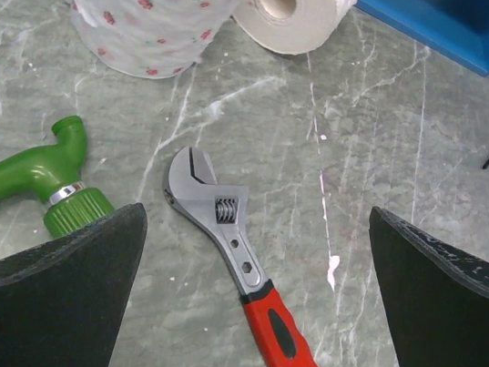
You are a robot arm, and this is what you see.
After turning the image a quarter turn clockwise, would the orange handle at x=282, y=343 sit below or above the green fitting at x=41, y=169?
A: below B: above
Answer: A: below
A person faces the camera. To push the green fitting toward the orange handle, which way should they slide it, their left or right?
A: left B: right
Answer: A: left
